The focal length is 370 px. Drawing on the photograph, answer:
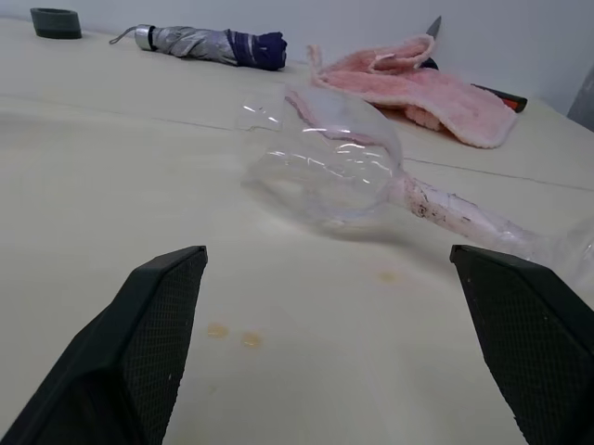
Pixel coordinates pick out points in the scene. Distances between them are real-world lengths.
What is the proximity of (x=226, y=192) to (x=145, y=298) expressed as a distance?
16.5 centimetres

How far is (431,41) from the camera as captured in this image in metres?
0.446

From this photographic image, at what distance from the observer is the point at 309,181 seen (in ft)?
0.674

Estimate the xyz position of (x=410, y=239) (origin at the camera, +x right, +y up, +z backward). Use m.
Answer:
(0.067, -0.009, -0.206)

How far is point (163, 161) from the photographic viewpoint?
252 mm

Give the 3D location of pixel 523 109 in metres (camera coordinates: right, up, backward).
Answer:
(0.351, 0.174, -0.550)

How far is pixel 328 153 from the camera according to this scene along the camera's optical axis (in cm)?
19.8

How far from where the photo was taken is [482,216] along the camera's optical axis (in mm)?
169

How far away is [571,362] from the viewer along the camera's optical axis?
0.198 feet

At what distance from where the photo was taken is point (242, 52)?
527 mm

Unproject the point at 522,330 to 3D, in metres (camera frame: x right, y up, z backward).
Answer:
(0.046, -0.021, -0.072)

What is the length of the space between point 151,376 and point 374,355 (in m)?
0.093

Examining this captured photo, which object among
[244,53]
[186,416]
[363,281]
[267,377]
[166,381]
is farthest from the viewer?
[244,53]

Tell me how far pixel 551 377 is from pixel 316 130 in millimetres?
165

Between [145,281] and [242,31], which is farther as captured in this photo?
[242,31]

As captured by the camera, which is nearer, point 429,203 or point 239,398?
point 239,398

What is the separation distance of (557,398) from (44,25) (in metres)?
0.707

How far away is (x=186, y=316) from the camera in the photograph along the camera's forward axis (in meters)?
0.085

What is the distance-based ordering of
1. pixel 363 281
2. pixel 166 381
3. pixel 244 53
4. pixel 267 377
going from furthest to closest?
1. pixel 244 53
2. pixel 363 281
3. pixel 267 377
4. pixel 166 381

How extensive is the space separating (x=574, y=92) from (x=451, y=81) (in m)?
0.326

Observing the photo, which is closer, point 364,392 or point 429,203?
point 364,392

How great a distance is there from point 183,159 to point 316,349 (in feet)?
0.575

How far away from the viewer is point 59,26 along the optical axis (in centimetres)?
54.2
